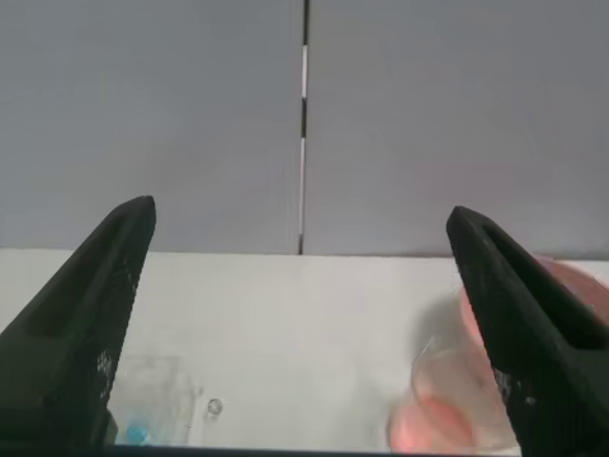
Q: Pixel 60,432 closer than 0.1 metres to the lens?
A: Yes
Q: Please compute the straight-line distance between pixel 90,392 and pixel 185,392. Round it.
A: ~0.34 metres
Q: Any idea how far pixel 452,147 is from pixel 407,263? Round it.
A: ~0.16 metres
Q: How far from the camera would you say pixel 90,392 is? Round it.
A: ~0.08 metres
Q: how far apart pixel 581,319 and pixel 60,432
Round it.
A: ~0.10 metres
Q: What depth does the camera see pixel 407,263 at? Round it.
A: ~0.51 metres
Q: camera to pixel 581,319 distance pls
Round it.
A: ~0.09 metres
